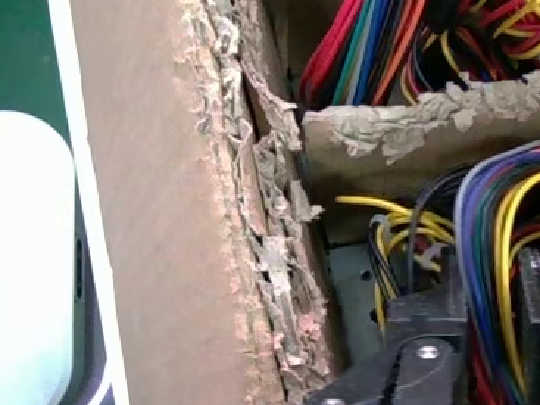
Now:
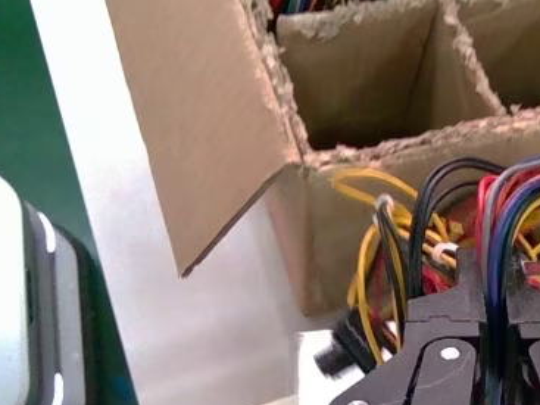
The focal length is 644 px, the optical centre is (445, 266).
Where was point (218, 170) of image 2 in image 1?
out of view
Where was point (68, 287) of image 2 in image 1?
hidden
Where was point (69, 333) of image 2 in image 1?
hidden
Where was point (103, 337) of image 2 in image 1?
hidden
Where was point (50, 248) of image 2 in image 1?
hidden
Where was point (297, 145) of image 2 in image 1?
out of view
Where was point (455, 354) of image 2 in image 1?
on the gripper
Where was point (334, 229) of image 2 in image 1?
out of view
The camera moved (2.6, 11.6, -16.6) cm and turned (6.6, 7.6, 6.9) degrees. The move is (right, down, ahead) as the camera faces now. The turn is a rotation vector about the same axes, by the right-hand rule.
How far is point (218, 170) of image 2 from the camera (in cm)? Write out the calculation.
Match in image 1: out of view, so can't triangulate
Depth ≈ 32.0 cm
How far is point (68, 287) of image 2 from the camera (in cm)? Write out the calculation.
Match in image 1: hidden, so can't triangulate
Depth ≈ 110.5 cm
